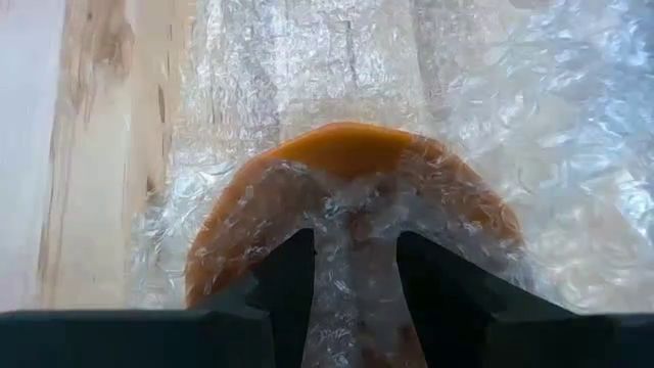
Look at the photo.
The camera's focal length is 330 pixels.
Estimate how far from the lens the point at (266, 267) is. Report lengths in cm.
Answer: 7.5
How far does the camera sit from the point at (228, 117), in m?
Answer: 0.196
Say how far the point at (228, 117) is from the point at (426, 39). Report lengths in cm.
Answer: 13.3
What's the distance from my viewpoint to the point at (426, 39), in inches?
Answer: 8.3
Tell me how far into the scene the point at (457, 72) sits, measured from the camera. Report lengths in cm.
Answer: 20.4
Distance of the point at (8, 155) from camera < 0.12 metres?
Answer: No.
